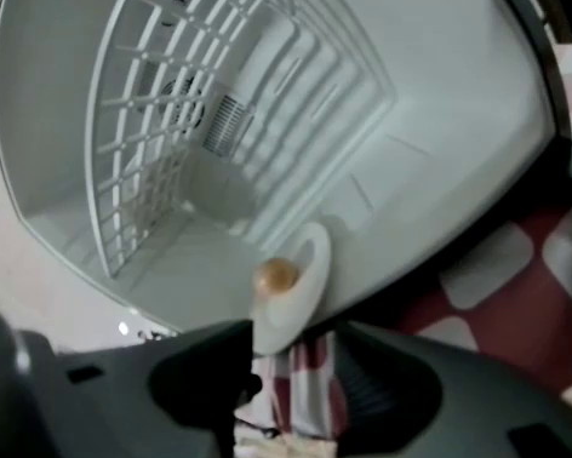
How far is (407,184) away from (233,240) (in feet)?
0.988

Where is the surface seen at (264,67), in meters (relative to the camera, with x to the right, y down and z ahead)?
(-0.028, -0.207, 0.191)

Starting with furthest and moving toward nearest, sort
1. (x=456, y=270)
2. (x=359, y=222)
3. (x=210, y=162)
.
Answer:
(x=210, y=162), (x=359, y=222), (x=456, y=270)

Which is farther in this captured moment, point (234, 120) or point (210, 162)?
point (210, 162)

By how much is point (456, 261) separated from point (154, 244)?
0.354m

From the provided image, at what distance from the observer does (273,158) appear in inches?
10.38

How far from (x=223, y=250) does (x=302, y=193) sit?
0.557 ft

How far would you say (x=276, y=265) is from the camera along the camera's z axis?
18.2 centimetres

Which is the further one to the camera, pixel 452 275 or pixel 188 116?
pixel 188 116

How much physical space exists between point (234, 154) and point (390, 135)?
0.704ft

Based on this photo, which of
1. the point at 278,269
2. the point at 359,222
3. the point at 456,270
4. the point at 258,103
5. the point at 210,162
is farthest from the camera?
the point at 210,162

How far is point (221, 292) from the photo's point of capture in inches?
10.33

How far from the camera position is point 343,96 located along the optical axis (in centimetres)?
20.0

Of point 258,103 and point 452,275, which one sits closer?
point 452,275

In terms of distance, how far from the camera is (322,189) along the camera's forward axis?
26.7 centimetres

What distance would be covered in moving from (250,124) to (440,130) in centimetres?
22.6

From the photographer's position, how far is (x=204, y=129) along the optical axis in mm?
243

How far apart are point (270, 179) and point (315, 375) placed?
0.882 ft

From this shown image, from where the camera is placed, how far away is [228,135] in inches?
9.86

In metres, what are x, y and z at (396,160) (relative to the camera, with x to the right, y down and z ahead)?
(0.098, -0.062, 0.143)

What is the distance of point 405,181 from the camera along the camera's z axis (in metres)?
0.124

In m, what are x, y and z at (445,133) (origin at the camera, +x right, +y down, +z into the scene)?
(0.117, -0.072, 0.101)

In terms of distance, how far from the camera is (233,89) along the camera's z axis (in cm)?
21.1
